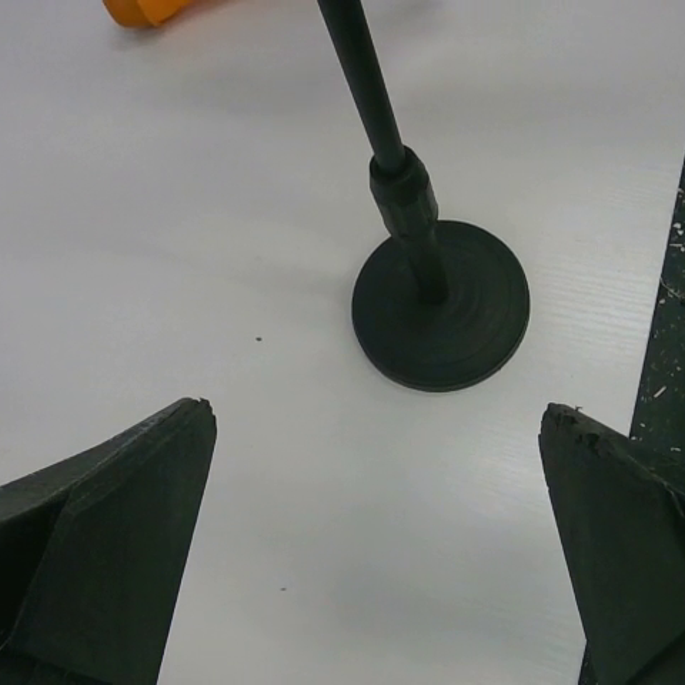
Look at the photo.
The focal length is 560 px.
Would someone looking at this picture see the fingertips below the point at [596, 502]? No.
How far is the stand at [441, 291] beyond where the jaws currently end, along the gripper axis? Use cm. The stand at [441, 291] is 15.0 cm ahead.
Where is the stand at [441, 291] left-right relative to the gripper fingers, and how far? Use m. For the stand at [441, 291]: 0.036 m to the right.
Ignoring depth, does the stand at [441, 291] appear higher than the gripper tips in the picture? Yes.
